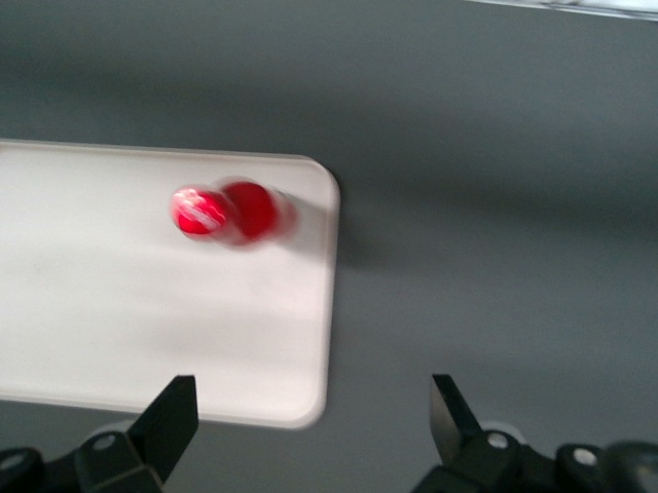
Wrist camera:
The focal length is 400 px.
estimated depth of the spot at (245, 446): 41.2 cm.
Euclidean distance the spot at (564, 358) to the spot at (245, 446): 33.9 cm.
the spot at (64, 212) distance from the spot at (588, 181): 53.2 cm.
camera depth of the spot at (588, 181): 38.6 cm.
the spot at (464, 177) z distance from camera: 39.0 cm.
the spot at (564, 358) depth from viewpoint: 39.5 cm.
